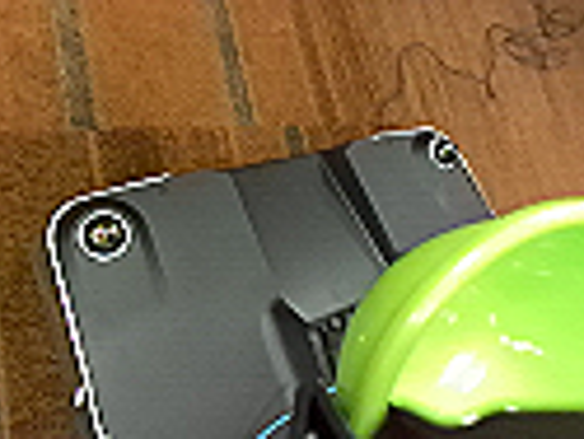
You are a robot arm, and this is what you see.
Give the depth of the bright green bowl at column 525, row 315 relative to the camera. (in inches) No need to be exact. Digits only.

6

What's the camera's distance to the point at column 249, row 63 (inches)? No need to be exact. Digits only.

37

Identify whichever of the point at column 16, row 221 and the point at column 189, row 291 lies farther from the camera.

point at column 16, row 221

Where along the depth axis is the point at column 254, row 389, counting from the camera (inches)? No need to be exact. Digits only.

18

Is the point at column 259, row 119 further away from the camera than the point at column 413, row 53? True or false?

false

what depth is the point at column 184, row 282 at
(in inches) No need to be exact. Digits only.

18

